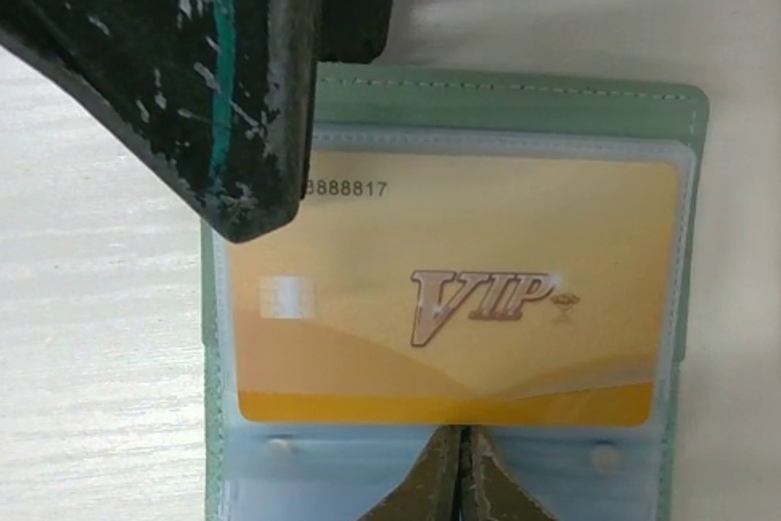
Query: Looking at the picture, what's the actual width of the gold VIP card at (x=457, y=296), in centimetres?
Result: 5.2
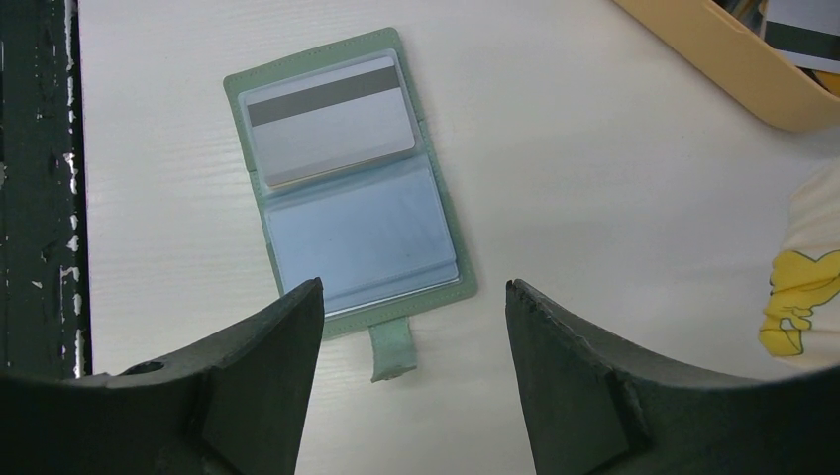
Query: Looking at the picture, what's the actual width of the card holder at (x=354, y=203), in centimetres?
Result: 10.2
